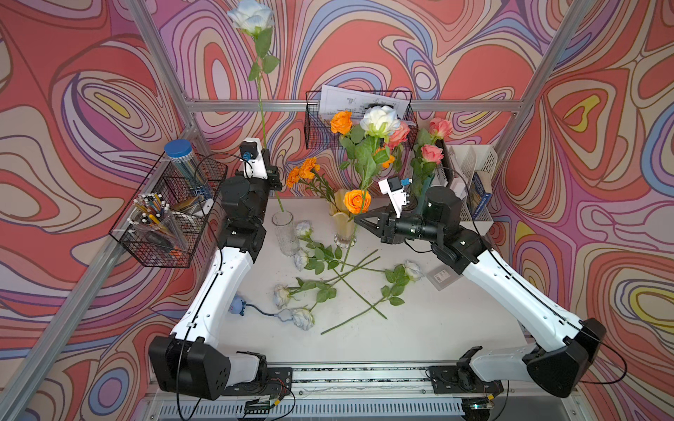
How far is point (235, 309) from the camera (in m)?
0.852
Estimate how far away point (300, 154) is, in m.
1.095
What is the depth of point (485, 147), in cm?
104.9
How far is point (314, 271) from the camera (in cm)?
98.6
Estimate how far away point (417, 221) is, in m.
0.564
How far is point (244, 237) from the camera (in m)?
0.529
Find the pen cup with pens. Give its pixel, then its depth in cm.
(154, 222), 60.4 cm
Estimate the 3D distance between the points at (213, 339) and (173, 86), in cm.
82.8
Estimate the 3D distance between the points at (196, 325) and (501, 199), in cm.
114.5
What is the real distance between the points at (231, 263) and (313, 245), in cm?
53.2
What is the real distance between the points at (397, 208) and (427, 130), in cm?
44.5
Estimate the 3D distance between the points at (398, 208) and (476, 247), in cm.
17.4
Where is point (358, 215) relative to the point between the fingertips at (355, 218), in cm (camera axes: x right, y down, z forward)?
0.9, -0.7, -1.2
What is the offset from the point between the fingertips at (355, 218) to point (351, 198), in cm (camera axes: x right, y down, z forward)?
-0.8, -5.3, 4.0
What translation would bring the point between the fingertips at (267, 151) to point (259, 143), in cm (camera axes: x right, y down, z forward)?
1.2, 1.2, -10.2
